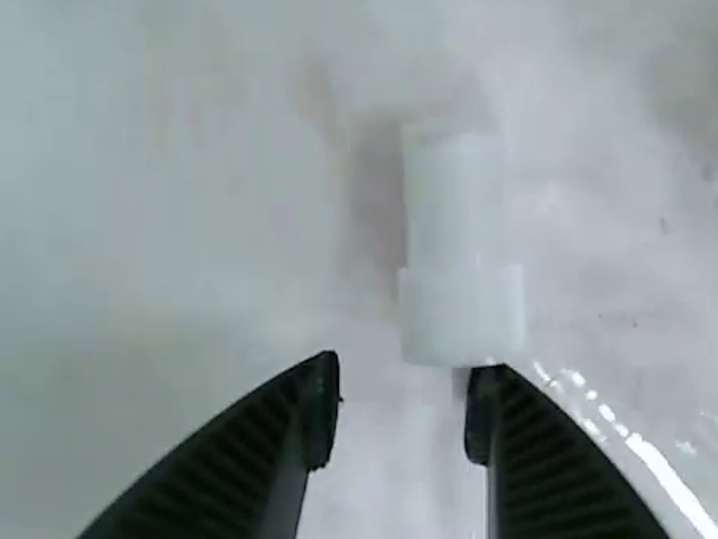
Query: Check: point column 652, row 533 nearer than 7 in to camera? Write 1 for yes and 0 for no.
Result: 1
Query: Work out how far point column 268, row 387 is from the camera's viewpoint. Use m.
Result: 0.126 m
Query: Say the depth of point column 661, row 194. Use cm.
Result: 14.2 cm
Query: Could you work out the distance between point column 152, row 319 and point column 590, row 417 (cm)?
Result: 9.4 cm
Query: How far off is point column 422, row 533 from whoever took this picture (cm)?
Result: 15.2 cm
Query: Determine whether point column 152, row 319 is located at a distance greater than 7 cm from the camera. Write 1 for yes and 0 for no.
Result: 1
